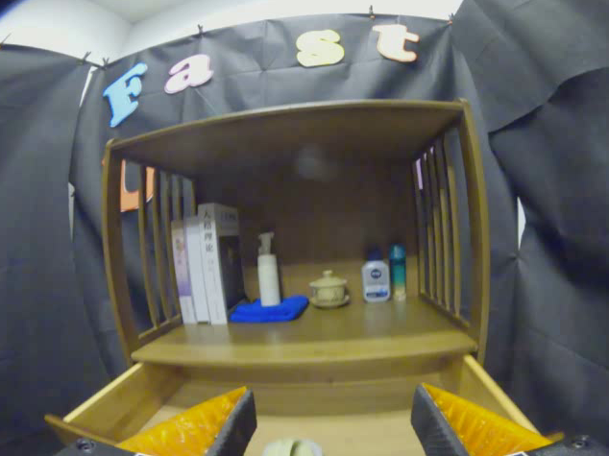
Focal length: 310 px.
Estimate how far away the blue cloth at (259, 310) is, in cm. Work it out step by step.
Actual size ≈ 15.8 cm
Edges: (230, 314), (306, 306)
Apparent size = √((306 - 230)² + (314 - 306)²) = 76 px
Depth = focal length · actual size / apparent size = 310 · 15.8 / 76 = 64.4 cm
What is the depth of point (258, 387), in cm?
50.2
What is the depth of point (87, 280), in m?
0.964
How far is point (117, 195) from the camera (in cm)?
39.1
